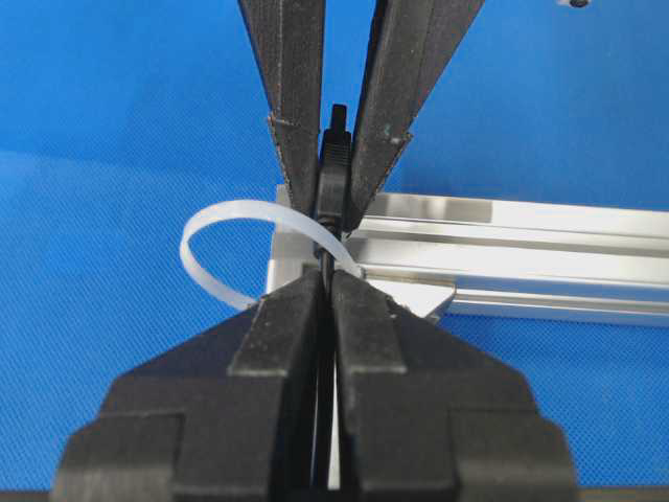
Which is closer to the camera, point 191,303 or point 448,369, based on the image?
point 448,369

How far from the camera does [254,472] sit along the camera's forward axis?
3.00 inches

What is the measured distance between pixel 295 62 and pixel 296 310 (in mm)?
47

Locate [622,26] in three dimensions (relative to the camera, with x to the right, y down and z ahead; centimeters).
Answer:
(13.1, -10.5, 30.5)

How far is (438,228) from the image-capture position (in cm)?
21.3

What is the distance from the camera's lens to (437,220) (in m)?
0.214

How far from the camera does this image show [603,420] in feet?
0.696

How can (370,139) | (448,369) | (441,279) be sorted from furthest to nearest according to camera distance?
(441,279) → (370,139) → (448,369)

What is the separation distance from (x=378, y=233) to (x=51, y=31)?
17.2 cm

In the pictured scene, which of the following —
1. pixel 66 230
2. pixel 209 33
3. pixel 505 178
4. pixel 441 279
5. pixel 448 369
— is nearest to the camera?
pixel 448 369

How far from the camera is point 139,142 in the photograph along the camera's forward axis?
256 mm

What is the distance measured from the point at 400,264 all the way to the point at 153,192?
0.097 m

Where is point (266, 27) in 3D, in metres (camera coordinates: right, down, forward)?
(-0.012, -0.042, 0.123)

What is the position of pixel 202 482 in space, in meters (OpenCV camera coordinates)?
(-0.014, 0.024, 0.075)

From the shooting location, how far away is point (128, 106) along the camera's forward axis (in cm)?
26.5

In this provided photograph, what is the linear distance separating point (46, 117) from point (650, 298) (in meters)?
0.224

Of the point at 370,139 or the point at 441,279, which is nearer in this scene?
the point at 370,139

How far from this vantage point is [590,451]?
0.680ft

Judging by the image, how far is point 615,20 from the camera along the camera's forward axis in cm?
30.7

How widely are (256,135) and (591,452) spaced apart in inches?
6.33

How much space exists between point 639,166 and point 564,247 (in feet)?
0.257

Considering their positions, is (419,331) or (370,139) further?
(370,139)

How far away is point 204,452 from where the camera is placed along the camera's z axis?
78mm
